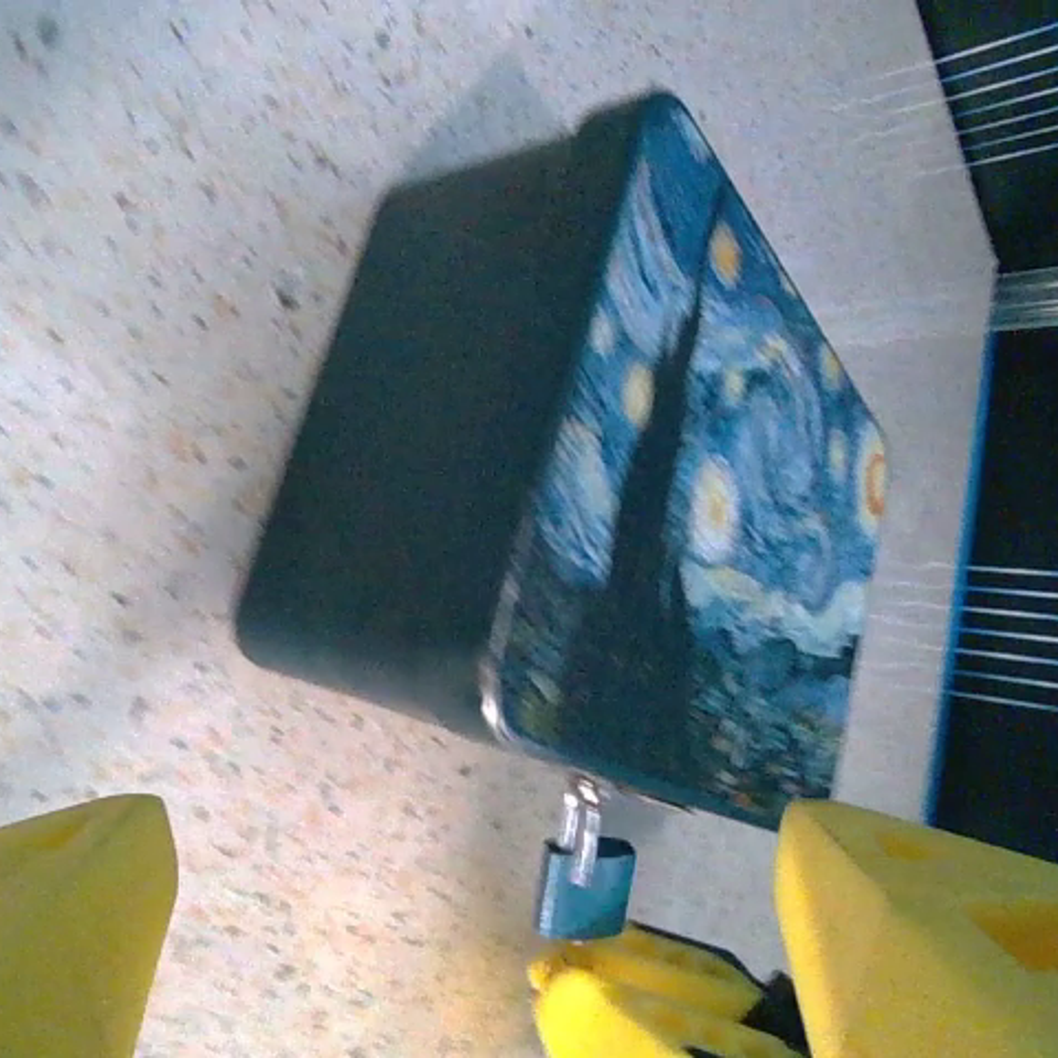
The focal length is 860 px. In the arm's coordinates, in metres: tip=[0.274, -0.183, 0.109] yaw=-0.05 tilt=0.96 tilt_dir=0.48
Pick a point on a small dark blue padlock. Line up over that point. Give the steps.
Small dark blue padlock: at (585, 876)
Where the gripper would land: (55, 699)
Offset right in the image ≈ 0.116 m
Offset up in the image ≈ -0.061 m
Image right, in the arm's axes = (cos(yaw), sin(yaw)) = (cos(-0.05), sin(-0.05)) = (0.999, -0.050)
Image up, in the arm's axes = (-sin(yaw), cos(yaw)) = (0.050, 0.999)
Move = offset right × image right + offset up × image up = 0.116 × (0.999, -0.050) + (-0.061) × (0.050, 0.999) = (0.113, -0.067) m
New position = tip + move = (0.274, -0.183) + (0.113, -0.067) = (0.387, -0.250) m
Length of the move = √(0.113² + (-0.067)²) = 0.131 m
Lined up before moving (within 0.02 m)? 0.131 ≥ 0.02, so no
